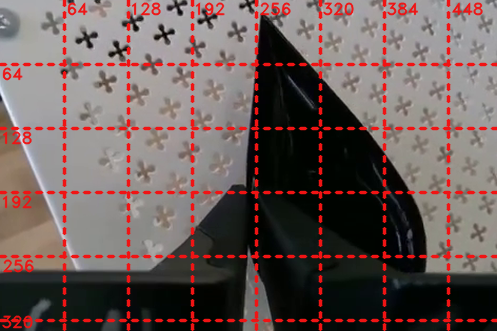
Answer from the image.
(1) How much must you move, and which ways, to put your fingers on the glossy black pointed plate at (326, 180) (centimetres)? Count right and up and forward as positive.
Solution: 2.3, 0.8, 0.2
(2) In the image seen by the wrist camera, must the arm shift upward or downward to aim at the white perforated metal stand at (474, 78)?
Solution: up
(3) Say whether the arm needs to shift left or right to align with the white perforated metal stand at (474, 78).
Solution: right
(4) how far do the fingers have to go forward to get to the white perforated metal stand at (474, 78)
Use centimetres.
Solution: 2.3
